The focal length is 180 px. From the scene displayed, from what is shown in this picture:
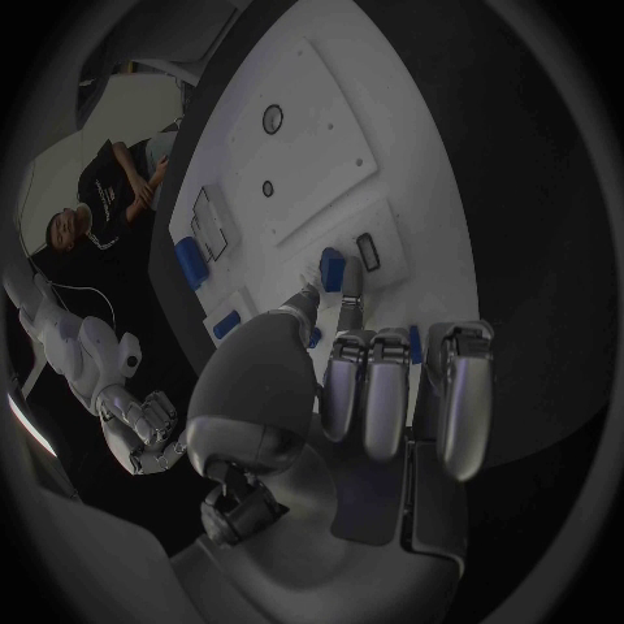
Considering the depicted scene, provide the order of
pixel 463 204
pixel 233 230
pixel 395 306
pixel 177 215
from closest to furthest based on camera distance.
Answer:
pixel 463 204 < pixel 395 306 < pixel 233 230 < pixel 177 215

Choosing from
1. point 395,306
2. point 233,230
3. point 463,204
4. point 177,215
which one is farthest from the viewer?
point 177,215

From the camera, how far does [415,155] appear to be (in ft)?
0.306

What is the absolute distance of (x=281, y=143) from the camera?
0.122 m

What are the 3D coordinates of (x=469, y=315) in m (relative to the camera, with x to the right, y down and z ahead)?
(0.131, 0.002, 0.114)

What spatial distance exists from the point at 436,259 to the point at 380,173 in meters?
0.067

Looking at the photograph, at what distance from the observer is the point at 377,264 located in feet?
0.422

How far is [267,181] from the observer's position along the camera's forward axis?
0.461 feet

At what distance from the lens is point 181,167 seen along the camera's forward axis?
19.6cm

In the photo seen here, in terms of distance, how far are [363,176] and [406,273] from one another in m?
0.066

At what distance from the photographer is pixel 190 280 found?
0.734 feet

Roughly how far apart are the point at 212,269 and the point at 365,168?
0.771 ft

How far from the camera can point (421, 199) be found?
10.3 cm

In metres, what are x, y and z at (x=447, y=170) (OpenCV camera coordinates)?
(0.093, -0.079, 0.087)

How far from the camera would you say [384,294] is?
14.4 cm

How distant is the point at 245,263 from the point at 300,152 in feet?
0.406

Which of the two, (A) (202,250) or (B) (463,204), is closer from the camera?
(B) (463,204)

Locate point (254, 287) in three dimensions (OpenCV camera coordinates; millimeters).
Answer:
(-76, -24, 211)

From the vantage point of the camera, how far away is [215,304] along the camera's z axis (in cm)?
26.9

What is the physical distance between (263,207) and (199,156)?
0.135 meters

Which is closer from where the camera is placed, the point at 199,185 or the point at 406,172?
the point at 406,172

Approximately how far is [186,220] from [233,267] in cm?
12.5

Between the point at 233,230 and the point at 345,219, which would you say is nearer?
the point at 345,219
